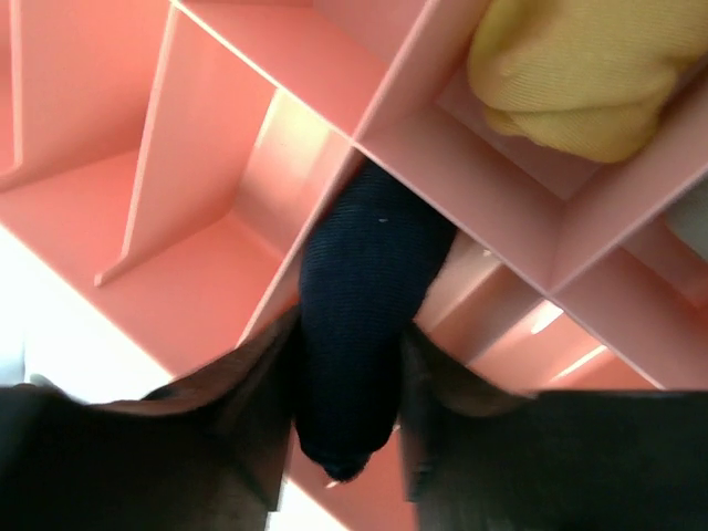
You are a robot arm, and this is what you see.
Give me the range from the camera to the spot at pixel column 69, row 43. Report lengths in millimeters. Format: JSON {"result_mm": 157}
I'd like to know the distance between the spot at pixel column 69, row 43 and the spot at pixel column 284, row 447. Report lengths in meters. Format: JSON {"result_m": 0.161}
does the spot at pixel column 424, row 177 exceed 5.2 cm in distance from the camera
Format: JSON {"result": true}
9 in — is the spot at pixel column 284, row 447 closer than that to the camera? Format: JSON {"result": true}
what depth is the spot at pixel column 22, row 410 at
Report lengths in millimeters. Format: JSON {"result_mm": 34}
